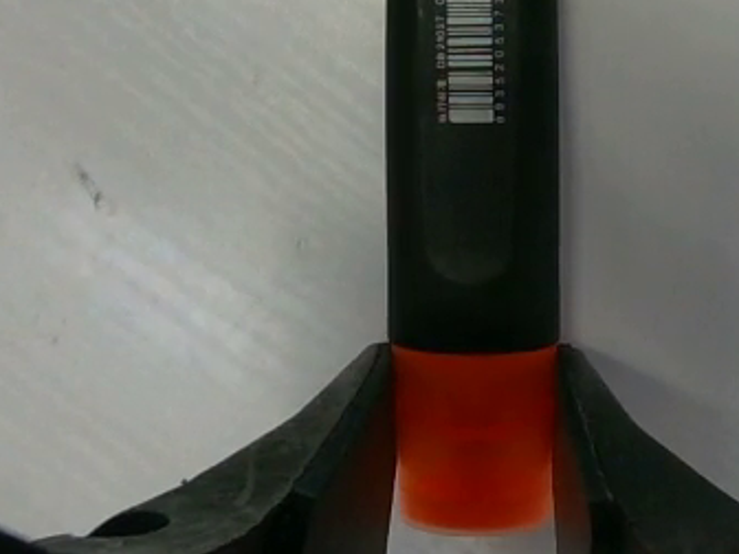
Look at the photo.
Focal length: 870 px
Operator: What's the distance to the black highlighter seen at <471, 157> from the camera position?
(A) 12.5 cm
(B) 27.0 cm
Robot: A
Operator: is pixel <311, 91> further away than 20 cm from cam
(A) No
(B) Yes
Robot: A
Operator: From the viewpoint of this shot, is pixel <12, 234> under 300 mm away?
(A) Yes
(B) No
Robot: A
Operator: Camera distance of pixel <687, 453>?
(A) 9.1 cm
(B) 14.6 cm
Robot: B
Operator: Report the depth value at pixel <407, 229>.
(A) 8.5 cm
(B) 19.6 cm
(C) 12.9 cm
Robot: C
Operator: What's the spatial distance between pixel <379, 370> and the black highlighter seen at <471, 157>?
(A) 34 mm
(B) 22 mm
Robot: A
